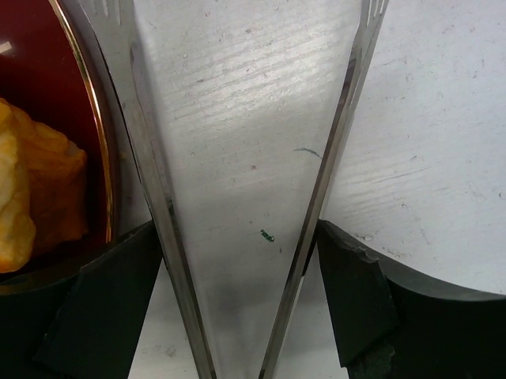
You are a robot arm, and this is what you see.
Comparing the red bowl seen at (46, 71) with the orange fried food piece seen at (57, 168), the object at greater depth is the red bowl.
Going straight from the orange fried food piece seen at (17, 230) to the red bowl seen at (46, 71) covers 3.0 inches.
